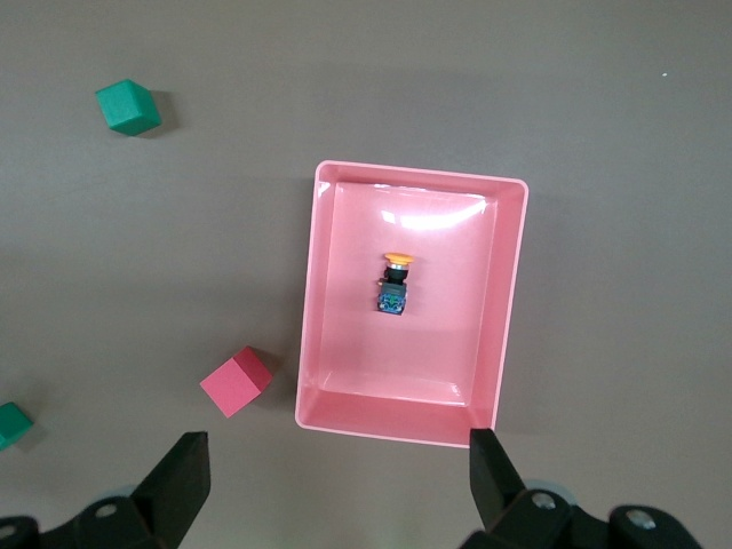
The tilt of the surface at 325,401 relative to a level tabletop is 86 deg.
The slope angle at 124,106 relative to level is 1 deg.
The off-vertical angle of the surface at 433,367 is 89 deg.
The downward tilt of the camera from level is 82 deg.
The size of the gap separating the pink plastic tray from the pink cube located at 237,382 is 0.056 metres.
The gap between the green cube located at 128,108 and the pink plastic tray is 0.238 metres.
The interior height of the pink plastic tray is 0.095 metres.
